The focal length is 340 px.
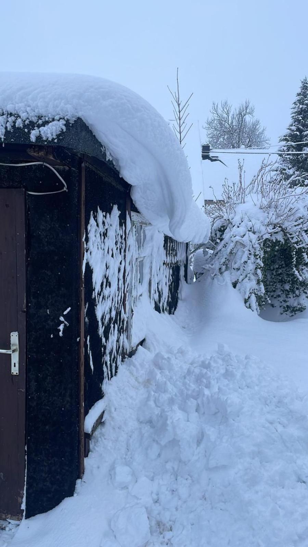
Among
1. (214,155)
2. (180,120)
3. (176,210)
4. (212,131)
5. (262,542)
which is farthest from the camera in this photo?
(212,131)

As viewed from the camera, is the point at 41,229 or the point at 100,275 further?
the point at 100,275

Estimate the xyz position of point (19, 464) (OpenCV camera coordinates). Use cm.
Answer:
(-91, 129, 230)

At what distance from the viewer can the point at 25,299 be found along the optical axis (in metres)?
2.22

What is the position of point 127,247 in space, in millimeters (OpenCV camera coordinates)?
(-280, -284, 3658)

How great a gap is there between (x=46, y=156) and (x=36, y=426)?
5.65 feet

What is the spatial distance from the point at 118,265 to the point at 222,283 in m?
4.00

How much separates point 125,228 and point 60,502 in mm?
2376

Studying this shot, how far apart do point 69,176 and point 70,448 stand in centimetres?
175

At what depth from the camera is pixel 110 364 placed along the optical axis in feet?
10.2

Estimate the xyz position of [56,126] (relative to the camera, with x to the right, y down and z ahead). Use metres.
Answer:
(-0.49, -0.75, 1.74)

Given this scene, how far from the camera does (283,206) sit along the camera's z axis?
269 inches

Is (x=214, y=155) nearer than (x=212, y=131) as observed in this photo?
Yes

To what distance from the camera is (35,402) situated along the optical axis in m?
2.26

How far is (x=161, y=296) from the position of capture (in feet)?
19.5

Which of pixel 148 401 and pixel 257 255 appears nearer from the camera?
pixel 148 401

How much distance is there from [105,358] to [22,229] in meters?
1.36

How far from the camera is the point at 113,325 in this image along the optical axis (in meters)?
3.16

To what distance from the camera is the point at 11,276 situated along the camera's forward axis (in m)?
2.21

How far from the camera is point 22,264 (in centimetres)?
219

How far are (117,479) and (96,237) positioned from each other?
1.71 metres

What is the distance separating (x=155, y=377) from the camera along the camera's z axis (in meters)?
3.56

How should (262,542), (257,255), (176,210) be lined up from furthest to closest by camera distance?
1. (257,255)
2. (176,210)
3. (262,542)
